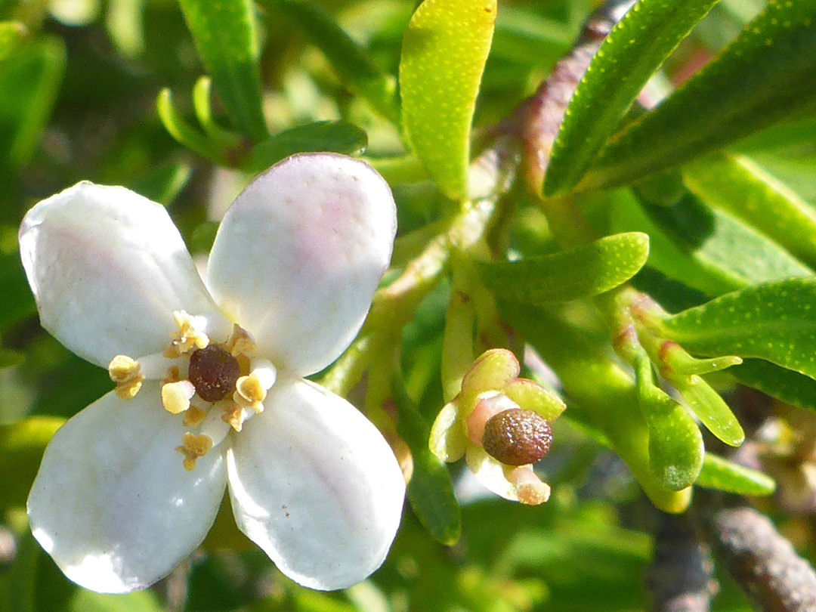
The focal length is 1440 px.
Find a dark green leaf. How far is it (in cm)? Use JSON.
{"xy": [569, 271], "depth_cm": 4.4}
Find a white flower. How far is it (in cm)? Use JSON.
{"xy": [258, 418], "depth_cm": 4.5}
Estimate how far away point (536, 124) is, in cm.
5.3
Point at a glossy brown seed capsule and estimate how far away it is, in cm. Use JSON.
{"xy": [517, 437], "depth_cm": 4.0}
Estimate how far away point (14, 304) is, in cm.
5.5
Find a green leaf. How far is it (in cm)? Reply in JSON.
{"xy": [595, 394], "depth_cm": 4.6}
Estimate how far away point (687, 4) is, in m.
0.043
